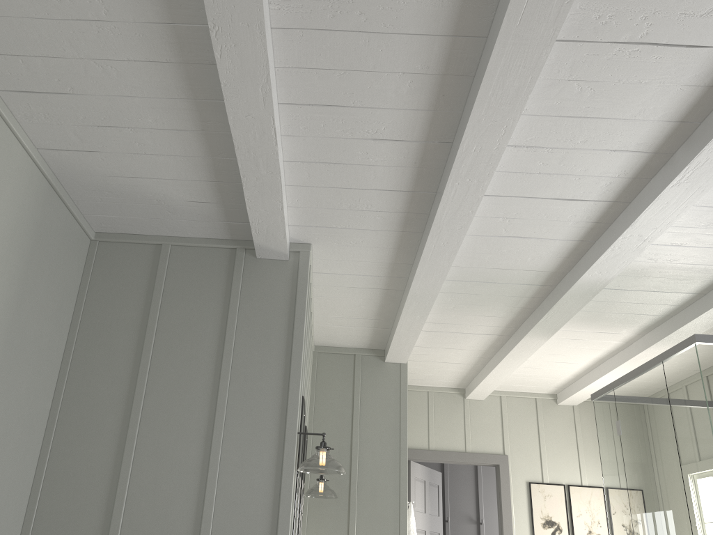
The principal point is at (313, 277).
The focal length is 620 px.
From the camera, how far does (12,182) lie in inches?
97.5

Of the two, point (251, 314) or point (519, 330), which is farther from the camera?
point (519, 330)

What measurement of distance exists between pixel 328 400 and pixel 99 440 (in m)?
2.16

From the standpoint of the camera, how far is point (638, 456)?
342 cm

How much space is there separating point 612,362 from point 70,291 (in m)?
3.86

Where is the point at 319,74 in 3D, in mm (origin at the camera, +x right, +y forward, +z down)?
(23, 2115, -697)

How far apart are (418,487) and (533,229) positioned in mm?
3408

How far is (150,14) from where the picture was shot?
192cm

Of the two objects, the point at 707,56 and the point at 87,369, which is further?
the point at 87,369

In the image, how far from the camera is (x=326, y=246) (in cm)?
329

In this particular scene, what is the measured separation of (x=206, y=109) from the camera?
2.32 metres

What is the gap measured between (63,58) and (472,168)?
5.06 feet

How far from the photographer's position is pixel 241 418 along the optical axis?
2.91 meters

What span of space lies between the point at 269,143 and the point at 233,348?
1.15 meters

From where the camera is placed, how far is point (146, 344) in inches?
120

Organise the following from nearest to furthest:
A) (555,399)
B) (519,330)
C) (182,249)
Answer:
(182,249)
(519,330)
(555,399)

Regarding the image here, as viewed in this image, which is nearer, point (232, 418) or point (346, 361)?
point (232, 418)

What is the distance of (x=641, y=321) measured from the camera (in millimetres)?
3977

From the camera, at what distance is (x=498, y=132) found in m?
2.18

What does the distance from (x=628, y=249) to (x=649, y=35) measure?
4.21ft

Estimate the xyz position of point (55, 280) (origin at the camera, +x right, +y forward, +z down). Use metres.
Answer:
(-1.22, 2.91, 0.02)

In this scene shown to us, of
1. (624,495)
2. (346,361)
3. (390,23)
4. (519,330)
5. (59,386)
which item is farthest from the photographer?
(346,361)

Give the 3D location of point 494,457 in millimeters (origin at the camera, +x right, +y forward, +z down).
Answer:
(1614, 5507, 1612)
